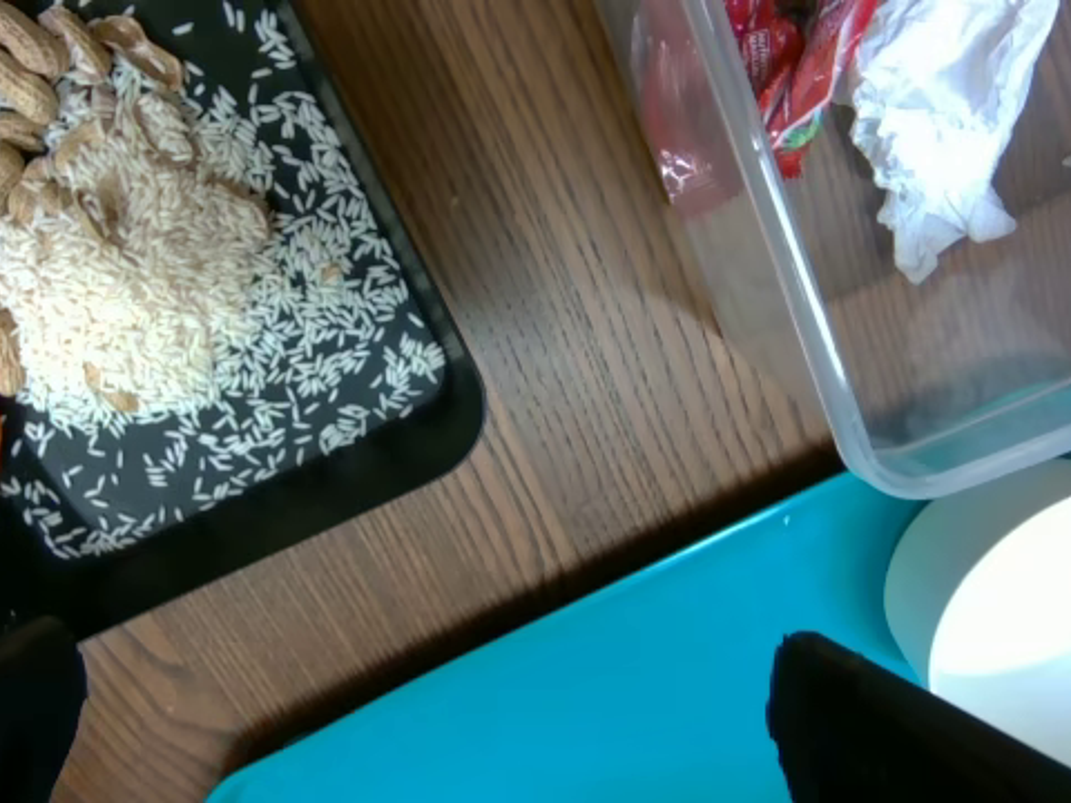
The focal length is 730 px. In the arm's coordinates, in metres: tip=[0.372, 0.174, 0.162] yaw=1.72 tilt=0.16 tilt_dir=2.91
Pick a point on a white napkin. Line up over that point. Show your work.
White napkin: pixel (949, 52)
Going straight down, the gripper lands at: (399, 357)
Gap right in the picture ≈ 0.155 m
Gap up in the picture ≈ 0.095 m
Picture right, in the arm's axes = (cos(yaw), sin(yaw)) = (cos(1.72), sin(1.72)) = (-0.149, 0.989)
Picture up, in the arm's axes = (-sin(yaw), cos(yaw)) = (-0.989, -0.149)
Move = gap right × picture right + gap up × picture up = 0.155 × (-0.149, 0.989) + 0.095 × (-0.989, -0.149) = (-0.117, 0.139) m
Target = tip + move = (0.372, 0.174) + (-0.117, 0.139) = (0.255, 0.313) m
Distance to move = √((-0.117)² + 0.139²) = 0.182 m
Lined up to begin with (within 0.02 m)? 0.182 ≥ 0.02, so no
